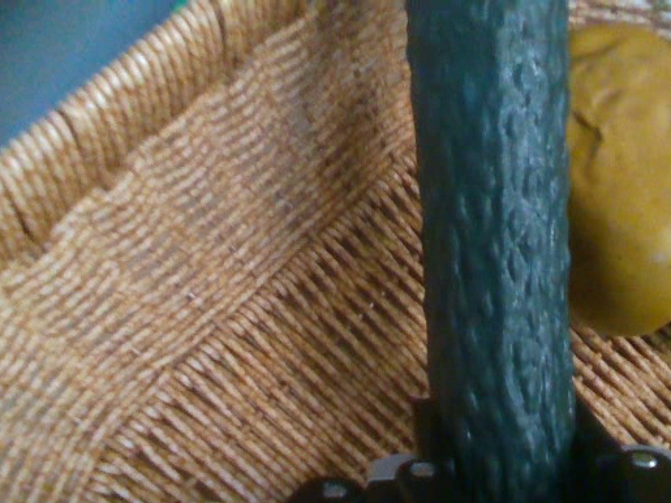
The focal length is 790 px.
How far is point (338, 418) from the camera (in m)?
0.232
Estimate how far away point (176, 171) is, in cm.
20.8
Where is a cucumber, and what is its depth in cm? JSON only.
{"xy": [494, 259], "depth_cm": 15.0}
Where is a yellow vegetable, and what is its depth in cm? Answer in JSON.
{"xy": [644, 183], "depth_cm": 20.1}
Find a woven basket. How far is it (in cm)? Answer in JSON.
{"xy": [201, 327], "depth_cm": 23.1}
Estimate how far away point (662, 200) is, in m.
0.199
